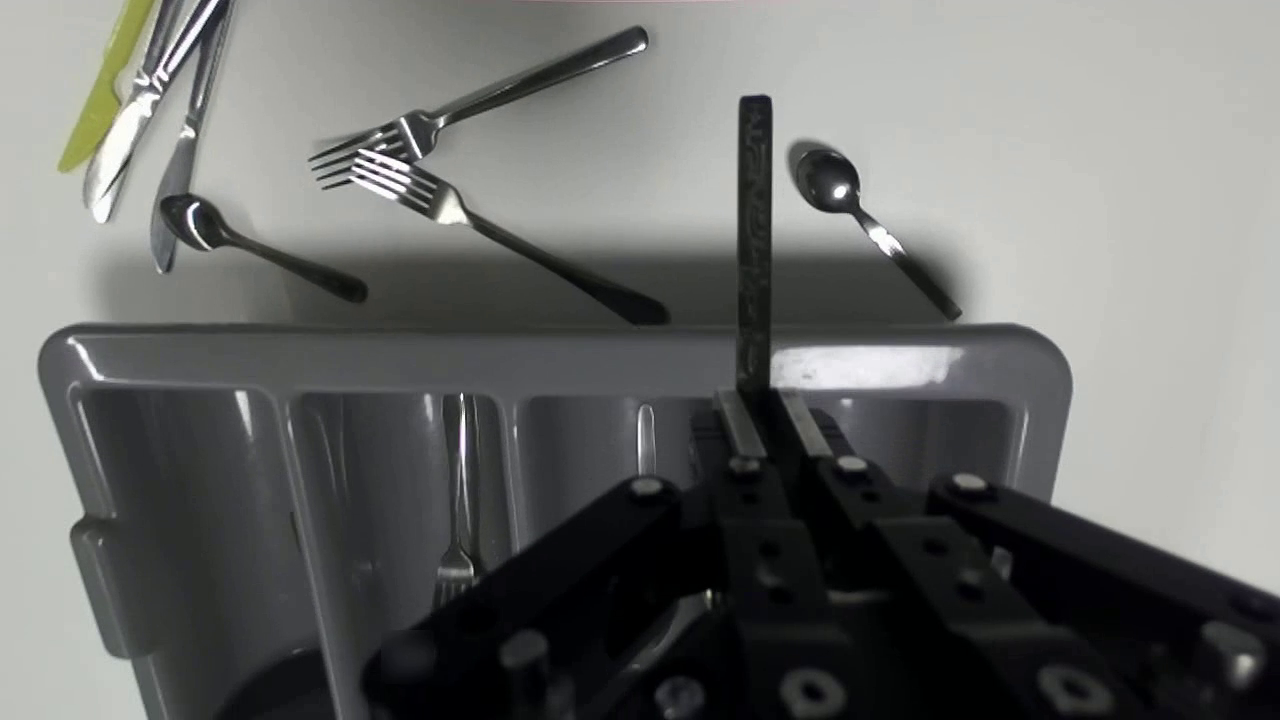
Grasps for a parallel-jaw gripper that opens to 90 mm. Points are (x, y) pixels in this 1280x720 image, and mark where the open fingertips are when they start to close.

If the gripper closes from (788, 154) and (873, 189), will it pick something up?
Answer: Yes

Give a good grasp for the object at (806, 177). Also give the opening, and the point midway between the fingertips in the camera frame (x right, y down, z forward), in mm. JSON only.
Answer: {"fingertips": [[804, 220], [849, 141]], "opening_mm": 48, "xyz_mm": [110, -99, 382]}

